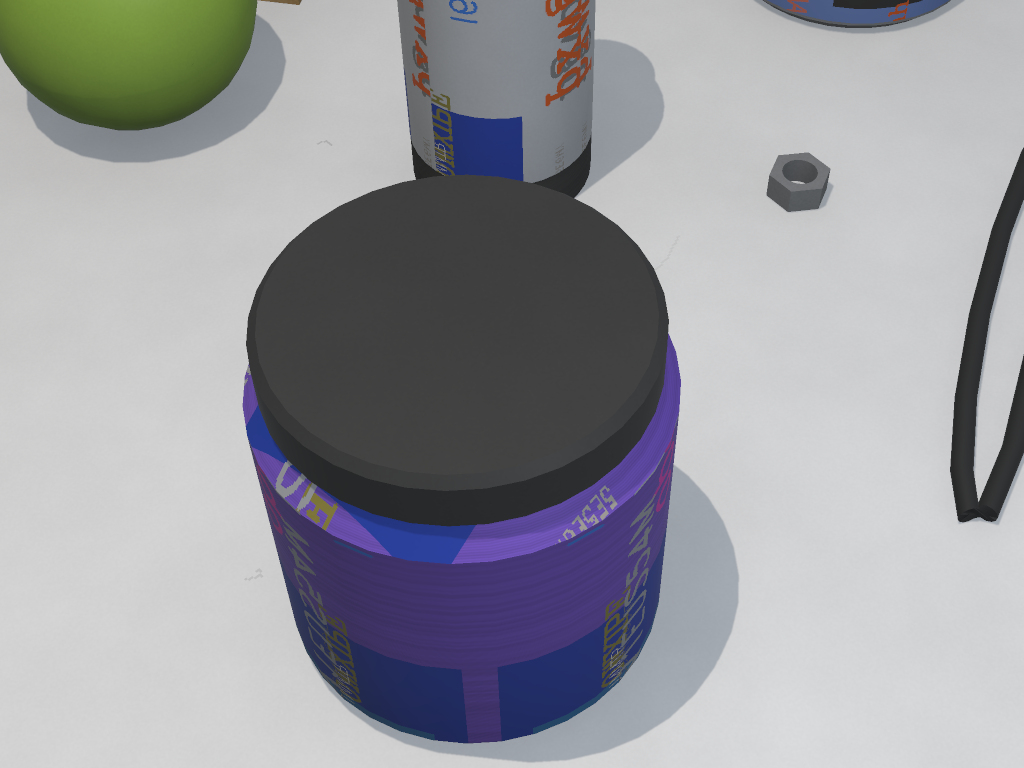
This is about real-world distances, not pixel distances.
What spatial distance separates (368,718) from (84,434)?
116mm

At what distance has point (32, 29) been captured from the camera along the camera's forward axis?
0.420 metres

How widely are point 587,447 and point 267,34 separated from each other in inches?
11.25

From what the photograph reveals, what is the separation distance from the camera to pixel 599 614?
302mm

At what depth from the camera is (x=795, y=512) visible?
37.1 centimetres

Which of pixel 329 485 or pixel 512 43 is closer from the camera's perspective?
pixel 329 485

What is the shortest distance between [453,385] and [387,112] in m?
0.221

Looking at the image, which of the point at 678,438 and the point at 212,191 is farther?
the point at 212,191

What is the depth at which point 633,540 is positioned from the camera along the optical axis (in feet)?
0.961

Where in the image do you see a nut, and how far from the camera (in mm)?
(799, 172), 445 mm

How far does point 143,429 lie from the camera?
39.2 cm

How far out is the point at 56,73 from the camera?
0.426m

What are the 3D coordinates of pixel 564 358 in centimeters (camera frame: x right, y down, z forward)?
(1.0, -0.5, 27.5)

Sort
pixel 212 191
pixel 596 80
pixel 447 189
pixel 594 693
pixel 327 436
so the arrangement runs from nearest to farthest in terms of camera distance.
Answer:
pixel 327 436
pixel 447 189
pixel 594 693
pixel 212 191
pixel 596 80

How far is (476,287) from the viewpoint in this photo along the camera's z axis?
0.941 ft

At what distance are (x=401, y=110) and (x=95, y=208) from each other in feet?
0.329

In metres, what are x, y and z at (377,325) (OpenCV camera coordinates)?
(-0.026, -0.011, 0.281)

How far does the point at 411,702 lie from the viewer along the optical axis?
316 millimetres
